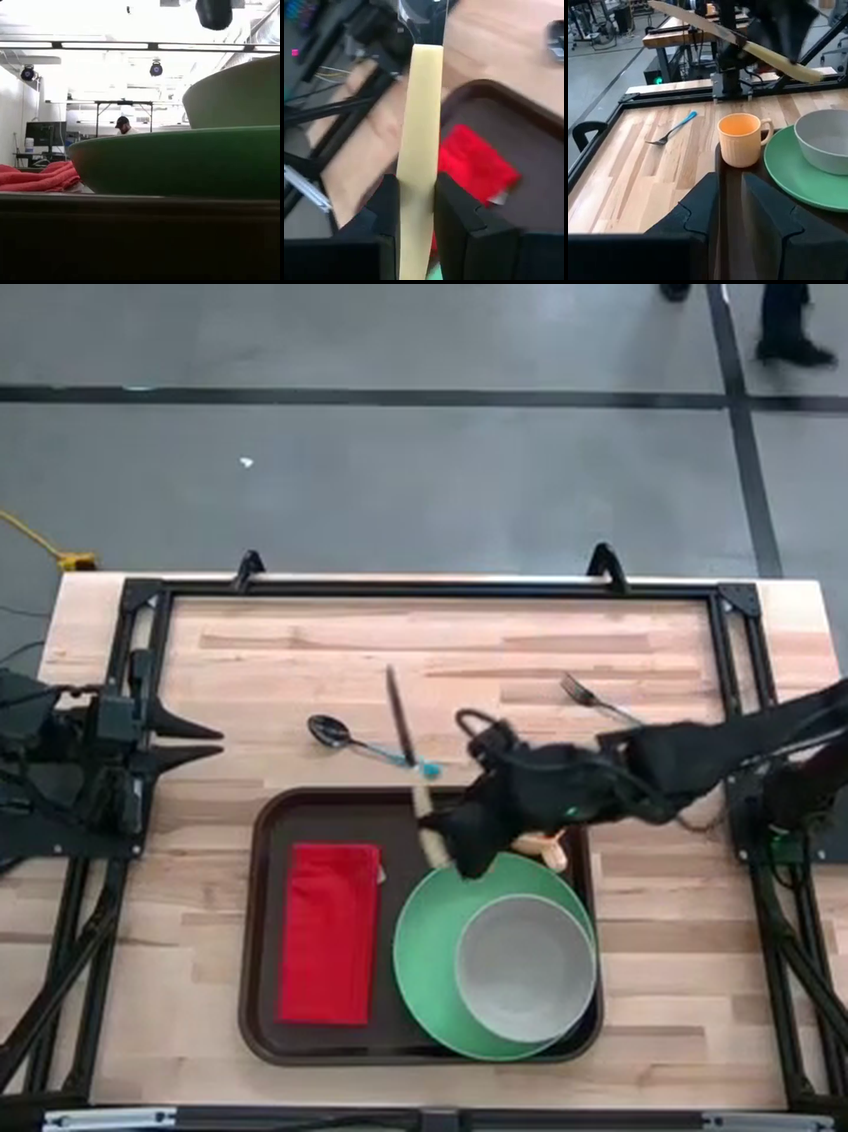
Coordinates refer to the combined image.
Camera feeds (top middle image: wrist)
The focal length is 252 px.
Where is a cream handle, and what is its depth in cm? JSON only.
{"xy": [418, 140], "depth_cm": 10.3}
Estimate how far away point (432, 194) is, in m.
0.092
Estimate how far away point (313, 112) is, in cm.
54.0
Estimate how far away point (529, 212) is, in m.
0.297
